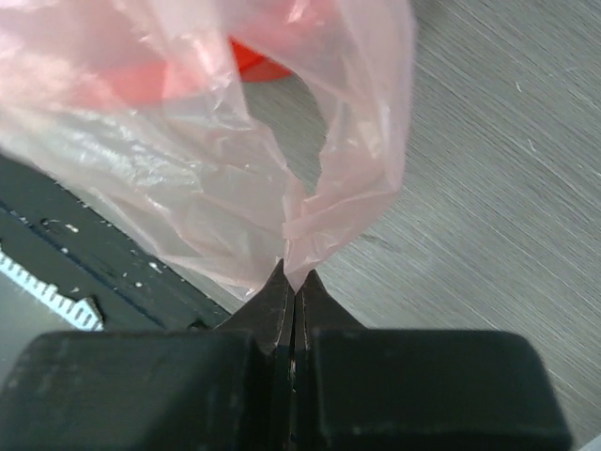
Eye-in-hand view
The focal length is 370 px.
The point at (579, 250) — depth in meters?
0.314
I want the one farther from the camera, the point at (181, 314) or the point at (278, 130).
point at (181, 314)
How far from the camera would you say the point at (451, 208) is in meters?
0.320
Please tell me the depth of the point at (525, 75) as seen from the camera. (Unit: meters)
0.289
